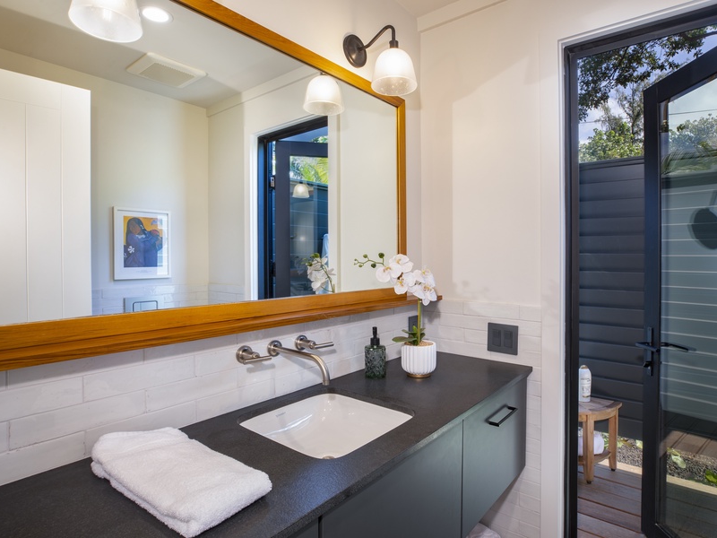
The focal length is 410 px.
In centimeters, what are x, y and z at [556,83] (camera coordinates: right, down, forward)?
(80, -74, 162)

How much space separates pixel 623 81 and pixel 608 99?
12 centimetres

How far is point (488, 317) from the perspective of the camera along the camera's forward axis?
71.4 inches

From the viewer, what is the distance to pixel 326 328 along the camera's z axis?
1521 millimetres

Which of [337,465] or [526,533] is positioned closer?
[337,465]

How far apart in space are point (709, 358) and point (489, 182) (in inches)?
42.3

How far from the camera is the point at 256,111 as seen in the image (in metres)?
1.29

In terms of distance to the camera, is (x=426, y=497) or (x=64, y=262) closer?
(x=64, y=262)

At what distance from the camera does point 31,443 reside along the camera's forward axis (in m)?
0.86

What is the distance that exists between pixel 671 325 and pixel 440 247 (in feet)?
3.27

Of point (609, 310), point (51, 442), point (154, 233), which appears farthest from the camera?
point (609, 310)

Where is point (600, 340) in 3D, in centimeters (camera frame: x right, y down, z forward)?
(171, 50, 283)

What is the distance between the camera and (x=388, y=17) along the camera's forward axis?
1.82 m

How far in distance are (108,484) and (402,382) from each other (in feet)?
3.12

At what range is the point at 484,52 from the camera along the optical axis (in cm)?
181

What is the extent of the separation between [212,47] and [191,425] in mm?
1055

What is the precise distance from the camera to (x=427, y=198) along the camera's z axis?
2.01 metres

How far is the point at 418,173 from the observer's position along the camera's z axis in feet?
6.60

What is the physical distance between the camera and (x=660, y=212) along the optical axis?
1.66 meters

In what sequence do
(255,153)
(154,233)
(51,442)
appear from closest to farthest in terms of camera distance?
(51,442), (154,233), (255,153)

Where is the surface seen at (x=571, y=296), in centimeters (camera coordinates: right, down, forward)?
(89, 11, 168)

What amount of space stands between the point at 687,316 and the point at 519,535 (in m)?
1.15
